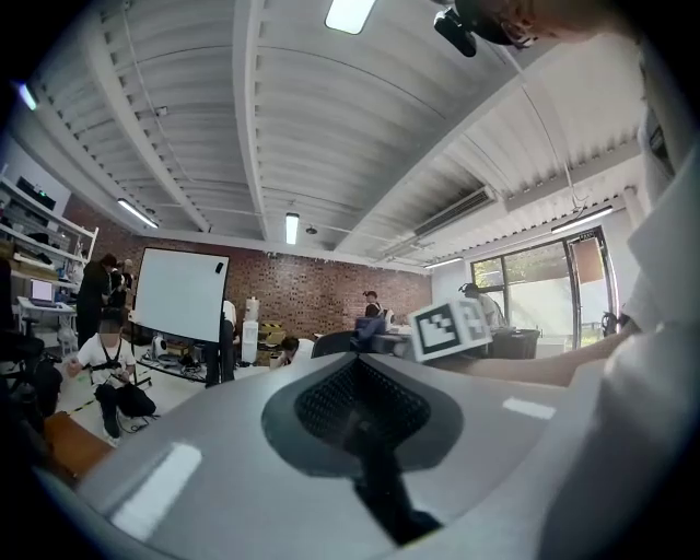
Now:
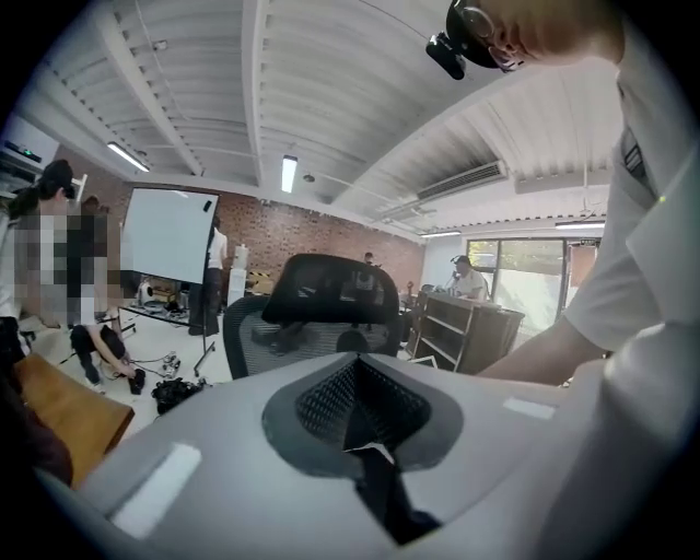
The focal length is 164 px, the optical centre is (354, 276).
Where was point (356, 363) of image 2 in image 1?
on the gripper
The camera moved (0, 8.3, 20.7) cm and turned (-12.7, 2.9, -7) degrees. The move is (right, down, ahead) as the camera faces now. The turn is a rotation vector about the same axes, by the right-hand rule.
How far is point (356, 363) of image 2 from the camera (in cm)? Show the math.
Match in image 1: it moves with the camera, so can't triangulate
Estimated depth ≈ 9.8 cm
